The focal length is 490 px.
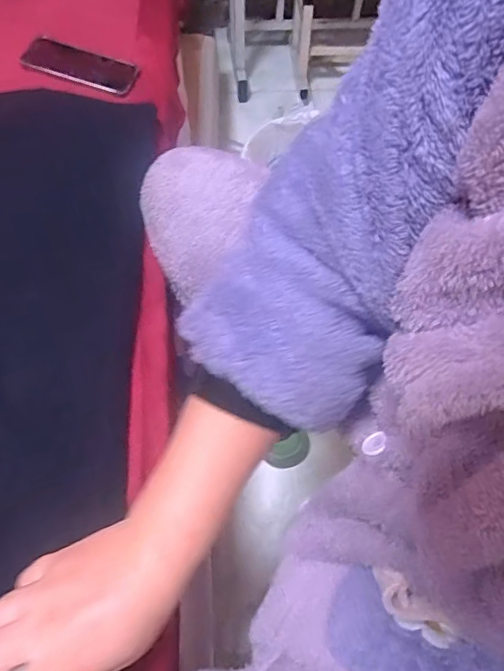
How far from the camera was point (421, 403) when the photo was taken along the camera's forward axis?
221 millimetres

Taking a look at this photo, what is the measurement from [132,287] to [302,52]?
1.119 meters

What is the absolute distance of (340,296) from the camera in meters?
0.311

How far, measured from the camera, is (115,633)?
0.300m

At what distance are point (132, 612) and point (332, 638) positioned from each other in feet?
0.493

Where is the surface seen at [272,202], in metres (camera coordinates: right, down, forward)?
(0.013, -0.089, 0.327)

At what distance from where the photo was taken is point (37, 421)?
0.465 metres

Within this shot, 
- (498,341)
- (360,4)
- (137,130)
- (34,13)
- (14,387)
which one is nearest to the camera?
(498,341)

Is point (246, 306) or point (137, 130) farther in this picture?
point (137, 130)

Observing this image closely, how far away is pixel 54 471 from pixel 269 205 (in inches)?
12.54

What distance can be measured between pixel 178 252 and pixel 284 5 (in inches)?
50.89

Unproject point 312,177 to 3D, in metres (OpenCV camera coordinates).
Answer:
(0.036, -0.096, 0.297)

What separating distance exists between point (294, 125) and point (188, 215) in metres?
0.503

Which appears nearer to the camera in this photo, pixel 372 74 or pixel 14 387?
pixel 372 74

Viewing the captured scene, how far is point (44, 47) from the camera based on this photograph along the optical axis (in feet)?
2.381

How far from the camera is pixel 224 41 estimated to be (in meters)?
1.582

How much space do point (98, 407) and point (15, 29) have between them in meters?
0.611

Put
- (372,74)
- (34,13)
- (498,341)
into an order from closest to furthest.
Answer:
1. (498,341)
2. (372,74)
3. (34,13)

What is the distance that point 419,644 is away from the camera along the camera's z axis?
33.1cm

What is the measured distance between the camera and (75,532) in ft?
1.474

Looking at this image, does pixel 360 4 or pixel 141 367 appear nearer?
pixel 141 367

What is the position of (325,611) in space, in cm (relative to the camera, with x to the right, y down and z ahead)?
(5.7, 21.3, 38.4)

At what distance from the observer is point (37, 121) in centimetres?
64.4
